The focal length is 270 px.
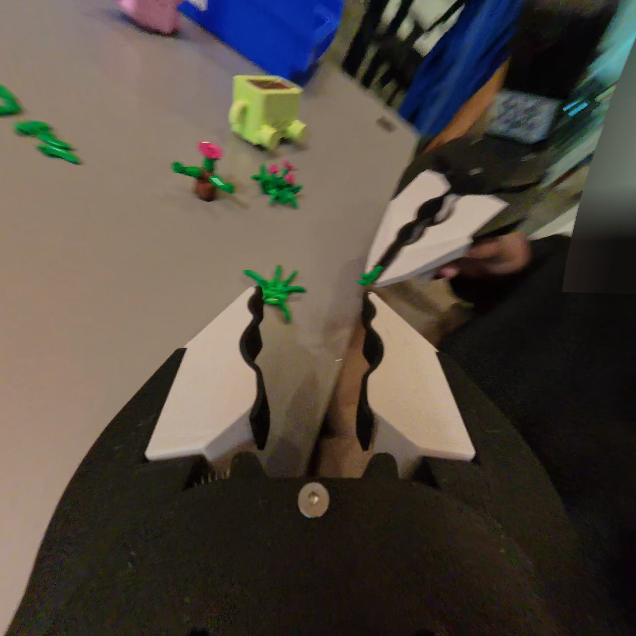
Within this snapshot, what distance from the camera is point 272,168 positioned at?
22.3 cm

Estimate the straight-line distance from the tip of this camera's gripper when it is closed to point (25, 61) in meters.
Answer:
0.268

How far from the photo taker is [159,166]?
0.200 m

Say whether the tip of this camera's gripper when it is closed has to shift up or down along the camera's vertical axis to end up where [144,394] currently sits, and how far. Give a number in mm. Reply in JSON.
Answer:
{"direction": "down", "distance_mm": 36}

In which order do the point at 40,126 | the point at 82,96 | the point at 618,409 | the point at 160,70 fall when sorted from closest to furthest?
the point at 618,409, the point at 40,126, the point at 82,96, the point at 160,70

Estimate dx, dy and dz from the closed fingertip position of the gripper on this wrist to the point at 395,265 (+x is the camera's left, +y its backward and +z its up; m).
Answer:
(-0.048, -0.014, 0.018)

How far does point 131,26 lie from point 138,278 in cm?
29.9

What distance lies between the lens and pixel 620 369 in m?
0.156

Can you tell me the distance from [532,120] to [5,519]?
343 mm

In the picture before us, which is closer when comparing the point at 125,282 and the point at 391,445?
the point at 391,445

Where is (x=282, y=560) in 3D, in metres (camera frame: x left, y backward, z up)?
(0.006, -0.043, -0.039)

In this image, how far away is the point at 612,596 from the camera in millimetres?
117

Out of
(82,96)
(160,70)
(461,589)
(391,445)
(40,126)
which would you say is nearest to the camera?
(461,589)

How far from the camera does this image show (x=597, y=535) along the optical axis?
0.126m

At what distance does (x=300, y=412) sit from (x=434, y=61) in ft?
6.778

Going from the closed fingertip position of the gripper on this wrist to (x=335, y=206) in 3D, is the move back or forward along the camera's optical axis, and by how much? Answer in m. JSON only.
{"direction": "forward", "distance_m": 0.125}

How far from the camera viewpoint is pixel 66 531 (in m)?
0.049

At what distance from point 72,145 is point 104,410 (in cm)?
17.7

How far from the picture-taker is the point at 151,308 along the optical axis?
0.150 m

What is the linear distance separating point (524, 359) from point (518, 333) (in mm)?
26

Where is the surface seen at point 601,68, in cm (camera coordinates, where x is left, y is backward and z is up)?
(-281.2, -264.4, 247.7)

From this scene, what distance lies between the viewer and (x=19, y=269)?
131 millimetres

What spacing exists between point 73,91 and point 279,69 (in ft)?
0.814

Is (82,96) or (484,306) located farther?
(484,306)

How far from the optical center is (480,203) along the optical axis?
17.9 centimetres

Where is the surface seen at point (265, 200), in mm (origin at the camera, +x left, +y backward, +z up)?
(46, -235, 103)
